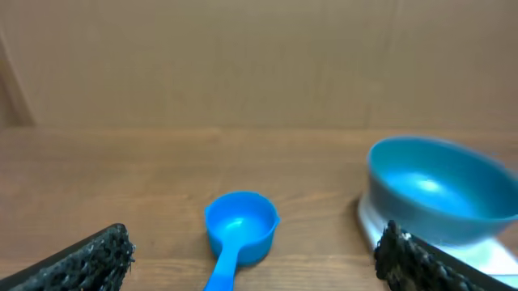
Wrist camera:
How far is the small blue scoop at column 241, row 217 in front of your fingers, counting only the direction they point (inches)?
8.3 inches or so.
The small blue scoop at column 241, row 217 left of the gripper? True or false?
True
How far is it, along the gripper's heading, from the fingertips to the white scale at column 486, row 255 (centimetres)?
The white scale at column 486, row 255: 15.0 centimetres.
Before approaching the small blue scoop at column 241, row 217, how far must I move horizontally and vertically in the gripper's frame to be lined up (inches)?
Shift 1.0 inches to the left and 6.9 inches down.
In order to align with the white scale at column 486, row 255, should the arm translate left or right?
Easy: right.
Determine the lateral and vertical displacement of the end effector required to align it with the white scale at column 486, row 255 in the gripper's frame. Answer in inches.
The alignment correction needed for the white scale at column 486, row 255 in the gripper's own frame is 10.6 inches to the right and 7.1 inches down.
